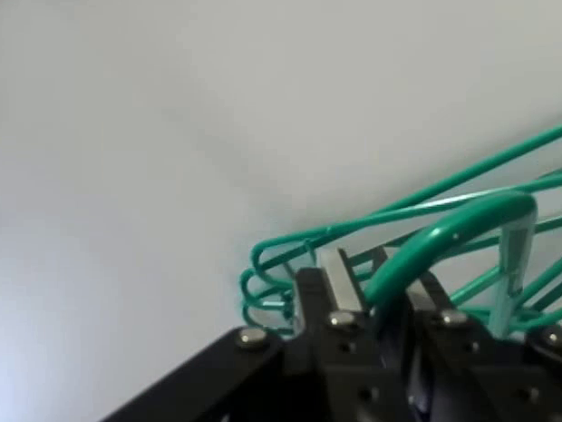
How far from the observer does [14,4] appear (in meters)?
0.530

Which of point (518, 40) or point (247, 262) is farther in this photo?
point (247, 262)

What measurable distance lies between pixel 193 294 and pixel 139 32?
0.266 metres

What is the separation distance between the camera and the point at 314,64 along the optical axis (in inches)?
18.50

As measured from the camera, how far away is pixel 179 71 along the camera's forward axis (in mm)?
510

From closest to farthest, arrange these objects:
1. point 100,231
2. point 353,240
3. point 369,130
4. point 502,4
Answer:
point 502,4 < point 369,130 < point 353,240 < point 100,231

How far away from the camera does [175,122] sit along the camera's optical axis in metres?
0.536

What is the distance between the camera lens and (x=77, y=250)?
65.7 centimetres

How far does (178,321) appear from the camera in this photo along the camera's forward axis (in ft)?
2.166

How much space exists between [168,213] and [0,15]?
9.17 inches

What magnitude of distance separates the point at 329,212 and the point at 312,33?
150mm

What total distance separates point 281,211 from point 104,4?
0.744 feet

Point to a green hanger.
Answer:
[456, 228]

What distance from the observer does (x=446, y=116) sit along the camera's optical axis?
18.00 inches

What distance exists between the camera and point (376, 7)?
0.436 meters

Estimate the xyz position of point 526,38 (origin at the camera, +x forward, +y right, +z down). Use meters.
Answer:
(0.415, 0.158, -0.112)

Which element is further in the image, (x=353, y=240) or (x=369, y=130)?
(x=353, y=240)

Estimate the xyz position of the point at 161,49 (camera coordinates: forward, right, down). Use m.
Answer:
(0.505, -0.098, -0.133)
